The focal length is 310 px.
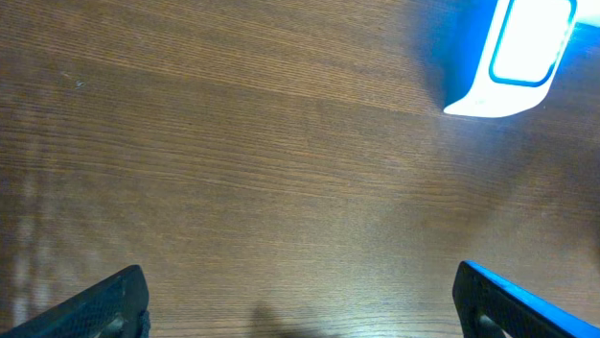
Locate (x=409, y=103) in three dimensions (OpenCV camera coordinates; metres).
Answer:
(0.126, -0.075, 0.356)

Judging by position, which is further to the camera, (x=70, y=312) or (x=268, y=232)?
(x=268, y=232)

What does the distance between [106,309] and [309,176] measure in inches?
10.55

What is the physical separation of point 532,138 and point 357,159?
238 millimetres

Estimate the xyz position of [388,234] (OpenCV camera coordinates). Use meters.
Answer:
(0.102, 0.076, 0.356)

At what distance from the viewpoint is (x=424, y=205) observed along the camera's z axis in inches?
14.31

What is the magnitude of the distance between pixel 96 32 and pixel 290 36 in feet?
0.61

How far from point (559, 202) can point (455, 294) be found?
1.386ft

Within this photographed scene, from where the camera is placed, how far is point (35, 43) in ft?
0.94

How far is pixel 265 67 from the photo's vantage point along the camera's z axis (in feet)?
1.06

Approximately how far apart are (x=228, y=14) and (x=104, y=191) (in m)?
0.21

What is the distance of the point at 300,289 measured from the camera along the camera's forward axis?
34.0 cm

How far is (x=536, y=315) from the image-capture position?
0.06 meters

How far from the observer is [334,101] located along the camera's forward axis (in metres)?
0.34

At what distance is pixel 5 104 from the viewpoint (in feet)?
0.93

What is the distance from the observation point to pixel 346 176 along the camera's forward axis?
13.57 inches

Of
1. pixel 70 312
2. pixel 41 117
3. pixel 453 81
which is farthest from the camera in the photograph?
pixel 453 81

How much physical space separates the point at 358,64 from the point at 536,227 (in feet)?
1.02

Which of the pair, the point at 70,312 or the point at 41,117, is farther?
the point at 41,117

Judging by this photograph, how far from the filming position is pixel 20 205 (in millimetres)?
287

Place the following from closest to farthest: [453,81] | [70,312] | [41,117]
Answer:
[70,312] < [41,117] < [453,81]

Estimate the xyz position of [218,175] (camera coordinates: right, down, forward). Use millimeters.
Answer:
(-84, 6, 319)
